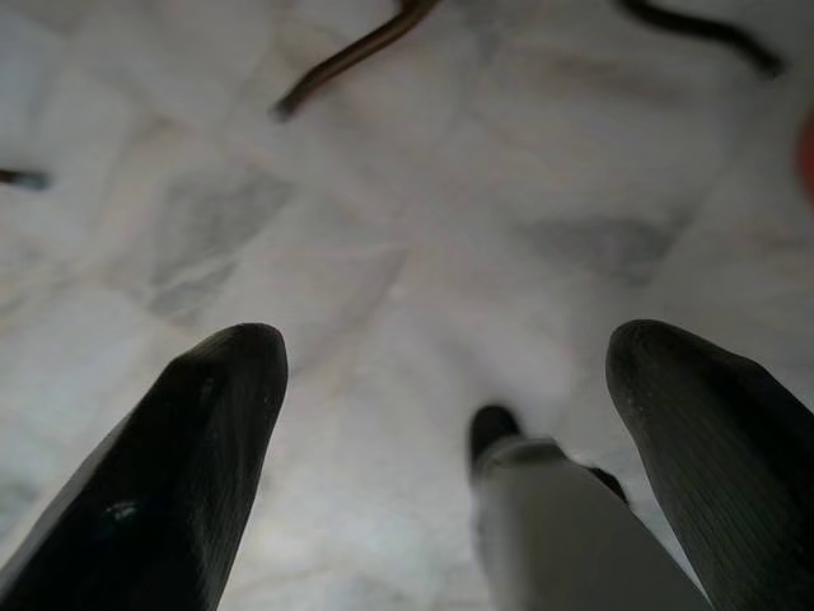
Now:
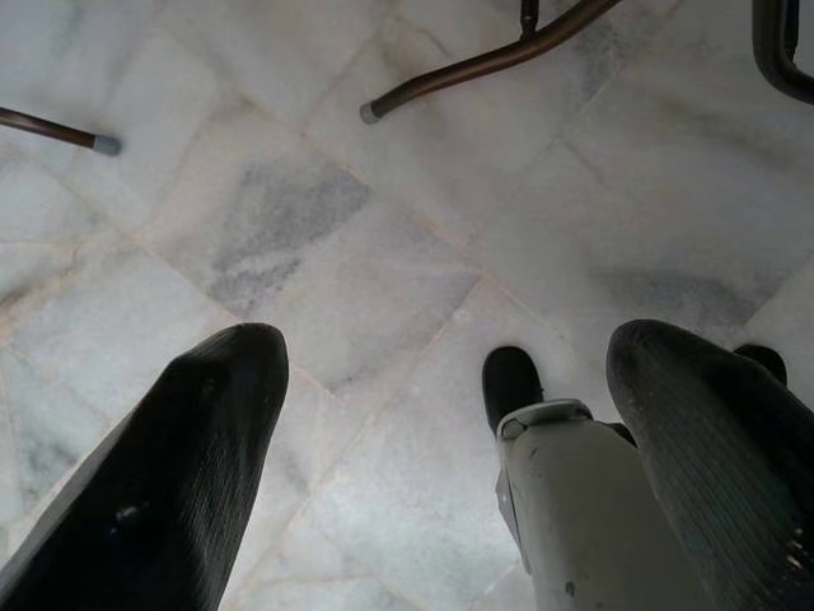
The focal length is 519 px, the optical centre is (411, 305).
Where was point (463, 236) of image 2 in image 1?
[386, 215]
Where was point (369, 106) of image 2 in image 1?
[279, 104]
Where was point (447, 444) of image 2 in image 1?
[399, 419]
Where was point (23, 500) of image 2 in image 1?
out of view
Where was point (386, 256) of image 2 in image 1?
[315, 246]
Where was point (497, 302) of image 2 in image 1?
[428, 273]
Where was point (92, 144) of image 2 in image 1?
[17, 181]
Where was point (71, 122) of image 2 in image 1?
out of view
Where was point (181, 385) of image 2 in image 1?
on the gripper
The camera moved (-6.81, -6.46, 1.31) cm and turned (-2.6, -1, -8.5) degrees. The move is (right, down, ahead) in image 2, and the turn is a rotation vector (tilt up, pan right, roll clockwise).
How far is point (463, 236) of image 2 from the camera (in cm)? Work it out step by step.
Same point in image 1: (386, 215)
Lens distortion: small
Corrected for the turn = (386, 215) rotated by (2.6, 1, 8.5) degrees = (410, 189)
Disparity in x = 410 − 463 = -53 px
Pixels from centre = 410 − 411 = -1 px
Depth = (focal length × move right − pixels from centre × move ahead) ÷ disparity = (519 × (-6.81) − (-1) × 1.31) ÷ (-53) = (-3534.39 − (-1.31)) ÷ (-53) = -3533.08 ÷ (-53) = 66.7 cm
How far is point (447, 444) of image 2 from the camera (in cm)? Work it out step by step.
Same point in image 1: (399, 419)
Lens distortion: small
Corrected for the turn = (399, 419) rotated by (2.6, 1, 8.5) degrees = (393, 392)
Disparity in x = 393 − 447 = -54 px
Pixels from centre = 393 − 411 = -18 px
Depth = (focal length × move right − pixels from centre × move ahead) ÷ disparity = (519 × (-6.81) − (-18) × 1.31) ÷ (-54) = (-3534.39 − (-23.58)) ÷ (-54) = -3510.81 ÷ (-54) = 65.0 cm
